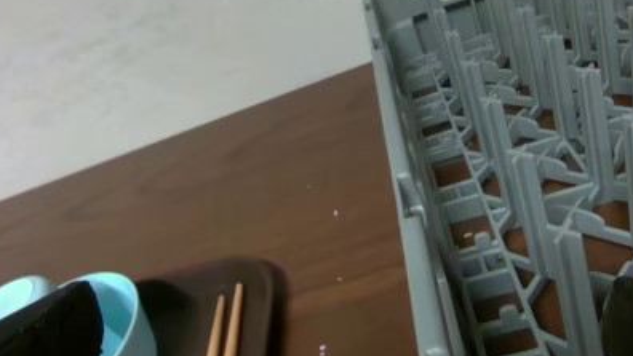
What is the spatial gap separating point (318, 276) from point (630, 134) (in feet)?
0.684

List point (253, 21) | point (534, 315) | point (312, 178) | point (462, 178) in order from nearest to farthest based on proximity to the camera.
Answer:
point (534, 315) → point (462, 178) → point (312, 178) → point (253, 21)

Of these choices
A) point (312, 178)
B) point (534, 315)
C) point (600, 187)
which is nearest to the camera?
point (534, 315)

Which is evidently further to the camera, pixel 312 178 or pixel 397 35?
pixel 397 35

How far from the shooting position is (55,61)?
59.2cm

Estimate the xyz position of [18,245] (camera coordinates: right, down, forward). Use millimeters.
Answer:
(-316, 70, 571)

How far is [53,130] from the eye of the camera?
640 mm

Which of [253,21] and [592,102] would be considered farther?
[253,21]

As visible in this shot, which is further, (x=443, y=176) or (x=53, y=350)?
(x=443, y=176)

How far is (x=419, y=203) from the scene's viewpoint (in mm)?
226

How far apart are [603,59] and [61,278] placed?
48.7 centimetres

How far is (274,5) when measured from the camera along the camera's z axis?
56.2 centimetres

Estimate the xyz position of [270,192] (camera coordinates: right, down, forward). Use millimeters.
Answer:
(-39, 12, 464)

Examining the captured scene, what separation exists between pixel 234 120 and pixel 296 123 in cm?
10.0

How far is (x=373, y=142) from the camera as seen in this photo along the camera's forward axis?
0.461 m

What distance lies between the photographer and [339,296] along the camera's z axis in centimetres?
33.6

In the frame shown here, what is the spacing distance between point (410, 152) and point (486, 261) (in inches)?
3.06

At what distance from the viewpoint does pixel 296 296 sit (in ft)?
1.153

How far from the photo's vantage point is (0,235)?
1.989ft

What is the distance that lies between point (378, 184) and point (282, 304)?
122 mm

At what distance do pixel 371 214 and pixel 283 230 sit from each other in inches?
2.85

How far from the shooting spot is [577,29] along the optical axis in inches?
16.92

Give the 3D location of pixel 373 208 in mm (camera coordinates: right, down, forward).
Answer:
(43, 22, 391)
